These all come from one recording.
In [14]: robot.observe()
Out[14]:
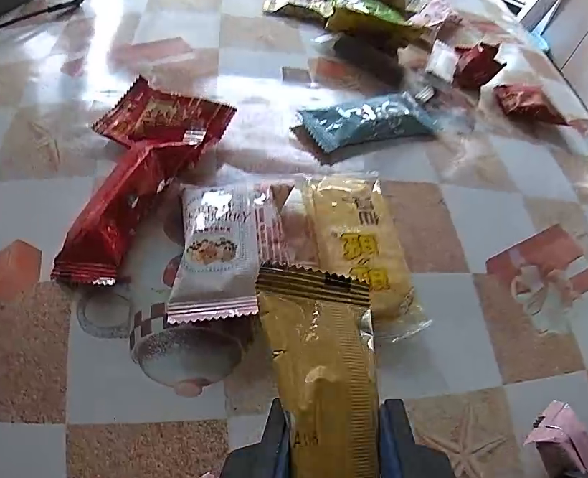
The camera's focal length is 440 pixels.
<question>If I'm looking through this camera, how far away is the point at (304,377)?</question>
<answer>10.9 cm.</answer>
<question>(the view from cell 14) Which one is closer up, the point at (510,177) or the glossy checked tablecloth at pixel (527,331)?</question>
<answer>The glossy checked tablecloth at pixel (527,331).</answer>
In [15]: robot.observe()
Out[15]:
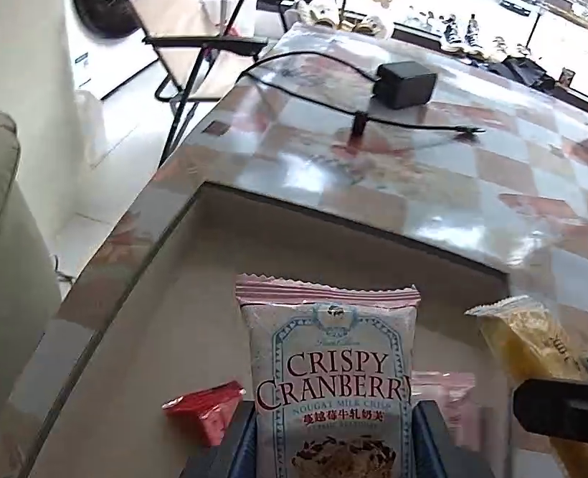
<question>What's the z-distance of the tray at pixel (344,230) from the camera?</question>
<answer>27.3 cm.</answer>
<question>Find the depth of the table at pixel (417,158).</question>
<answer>39.1 cm.</answer>
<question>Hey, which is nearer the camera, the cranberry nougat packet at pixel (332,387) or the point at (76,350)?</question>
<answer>The cranberry nougat packet at pixel (332,387).</answer>
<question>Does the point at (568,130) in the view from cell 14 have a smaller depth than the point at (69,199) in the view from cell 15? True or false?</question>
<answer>True.</answer>
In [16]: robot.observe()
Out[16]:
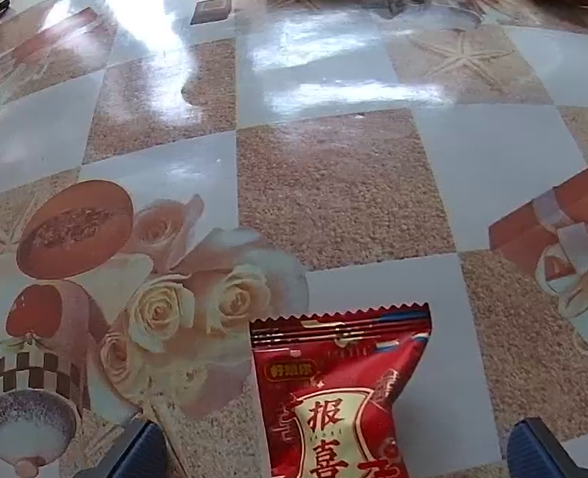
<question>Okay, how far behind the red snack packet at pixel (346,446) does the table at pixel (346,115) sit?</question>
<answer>7.2 cm.</answer>
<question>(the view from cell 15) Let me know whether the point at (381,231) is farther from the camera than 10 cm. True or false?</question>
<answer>True.</answer>
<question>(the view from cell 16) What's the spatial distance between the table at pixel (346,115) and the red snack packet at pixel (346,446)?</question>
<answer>11.6 cm.</answer>
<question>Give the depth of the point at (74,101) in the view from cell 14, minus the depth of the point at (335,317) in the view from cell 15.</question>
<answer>12.4 cm.</answer>
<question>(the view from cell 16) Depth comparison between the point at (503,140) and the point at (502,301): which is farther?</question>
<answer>The point at (503,140).</answer>
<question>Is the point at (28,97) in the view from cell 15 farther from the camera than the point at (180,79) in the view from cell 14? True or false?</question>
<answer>True.</answer>
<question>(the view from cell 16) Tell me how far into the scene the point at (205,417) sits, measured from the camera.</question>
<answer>11.2 cm.</answer>
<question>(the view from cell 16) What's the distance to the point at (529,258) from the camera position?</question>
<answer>12.6 cm.</answer>
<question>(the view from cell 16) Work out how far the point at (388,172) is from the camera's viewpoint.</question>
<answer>14.5 cm.</answer>
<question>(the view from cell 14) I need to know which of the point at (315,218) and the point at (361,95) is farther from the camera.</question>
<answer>The point at (361,95).</answer>
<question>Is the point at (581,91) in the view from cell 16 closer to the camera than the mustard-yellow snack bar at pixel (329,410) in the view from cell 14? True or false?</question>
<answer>False.</answer>
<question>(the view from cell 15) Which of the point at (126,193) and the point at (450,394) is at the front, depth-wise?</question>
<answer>The point at (450,394).</answer>
